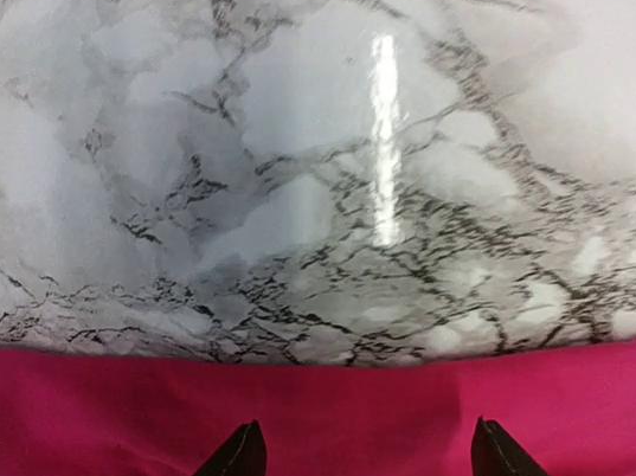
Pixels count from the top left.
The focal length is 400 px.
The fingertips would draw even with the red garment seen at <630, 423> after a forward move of 26 mm.
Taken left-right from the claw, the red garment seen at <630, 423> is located 113 mm to the right.
